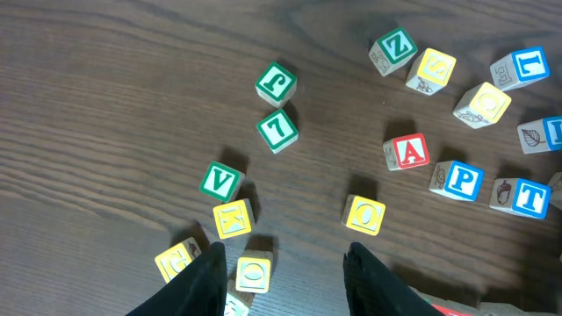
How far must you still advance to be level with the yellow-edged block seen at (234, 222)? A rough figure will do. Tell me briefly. 137 mm ahead.
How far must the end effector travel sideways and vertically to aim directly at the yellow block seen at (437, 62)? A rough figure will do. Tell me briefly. About 147 mm to the right and 35 mm up.
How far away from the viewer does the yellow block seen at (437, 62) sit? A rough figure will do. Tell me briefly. 269 mm or so.
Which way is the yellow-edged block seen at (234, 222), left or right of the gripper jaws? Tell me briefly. Going by the photo, left.
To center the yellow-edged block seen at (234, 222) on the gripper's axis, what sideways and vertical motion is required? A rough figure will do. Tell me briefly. You'd move 43 mm to the left and 95 mm down.
